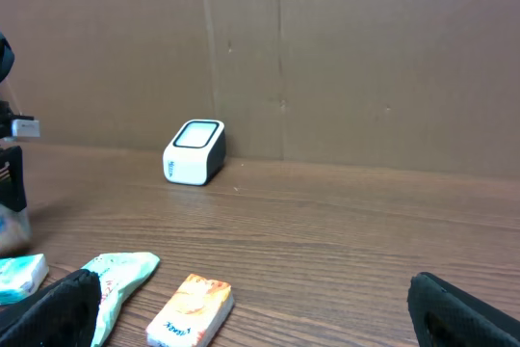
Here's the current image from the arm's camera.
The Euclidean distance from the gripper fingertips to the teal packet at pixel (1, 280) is 15 inches.
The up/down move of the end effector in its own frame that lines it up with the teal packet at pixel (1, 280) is 7 inches down.
